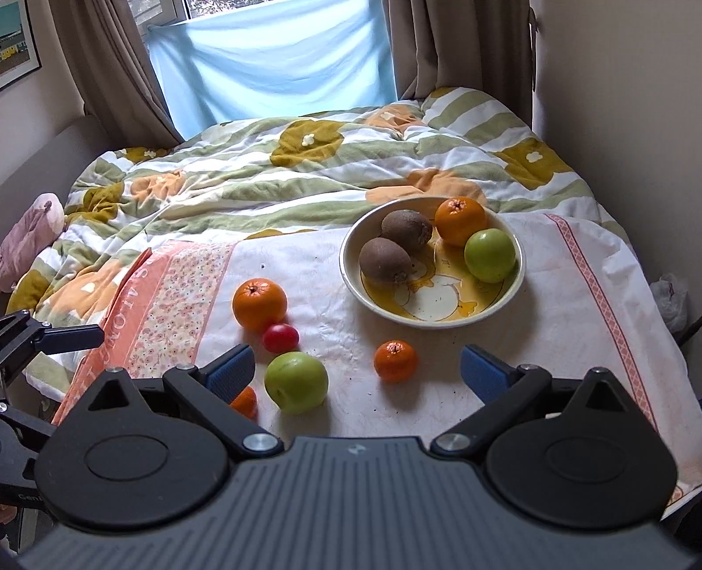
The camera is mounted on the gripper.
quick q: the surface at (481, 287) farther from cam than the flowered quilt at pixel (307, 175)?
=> no
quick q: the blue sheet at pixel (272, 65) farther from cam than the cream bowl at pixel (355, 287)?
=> yes
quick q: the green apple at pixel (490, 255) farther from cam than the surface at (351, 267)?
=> no
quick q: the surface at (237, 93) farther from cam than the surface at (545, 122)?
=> yes
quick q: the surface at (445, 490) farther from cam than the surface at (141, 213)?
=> no
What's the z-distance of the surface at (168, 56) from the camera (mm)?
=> 1117
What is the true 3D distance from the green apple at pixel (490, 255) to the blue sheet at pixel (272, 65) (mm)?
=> 1430
